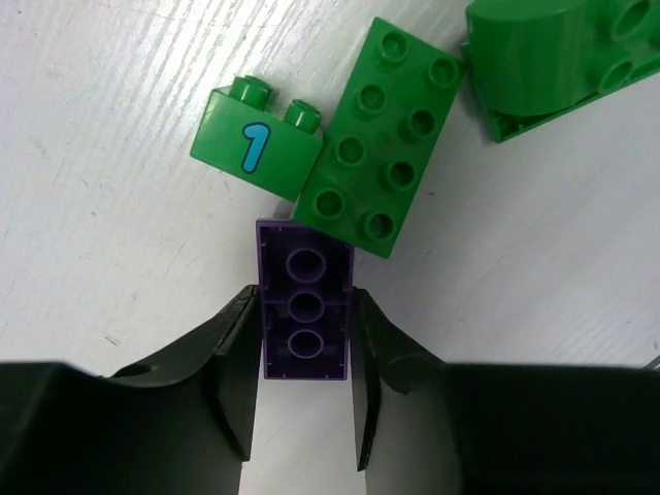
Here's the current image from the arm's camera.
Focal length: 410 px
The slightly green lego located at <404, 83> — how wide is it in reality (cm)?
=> roughly 3.0 centimetres
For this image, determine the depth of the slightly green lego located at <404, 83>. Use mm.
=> roughly 113 millimetres
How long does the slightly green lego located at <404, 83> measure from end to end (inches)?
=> roughly 2.3 inches
